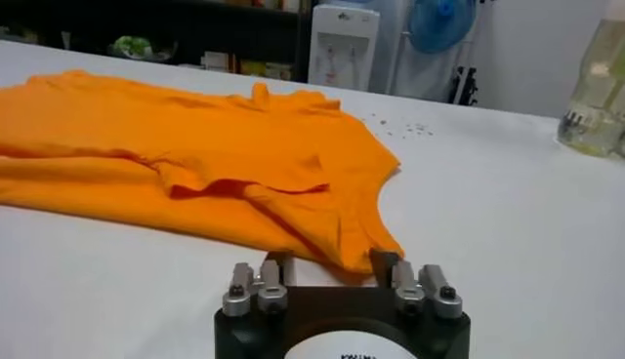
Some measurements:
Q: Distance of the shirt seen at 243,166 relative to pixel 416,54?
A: Best guess: 66.2 inches.
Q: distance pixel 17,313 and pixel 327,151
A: I'd say 11.2 inches.
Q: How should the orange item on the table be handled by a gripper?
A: Pinch a single edge of the fabric gently and lift it slowly to avoid bunching or dragging it.
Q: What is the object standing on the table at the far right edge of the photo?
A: A clear container with yellowish contents
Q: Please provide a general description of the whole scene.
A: An orange garment lies partly folded on a white table, with a dark gripper at the bottom of the view. A clear container stands on the right side of the table. Behind the table are a dark shelf holding various items and a white water dispenser, with a blue water bottle nearby.
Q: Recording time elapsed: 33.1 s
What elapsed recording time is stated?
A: 33.1 s
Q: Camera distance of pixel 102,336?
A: Looks like 6.7 inches.
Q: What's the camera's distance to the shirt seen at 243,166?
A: 12.2 inches.
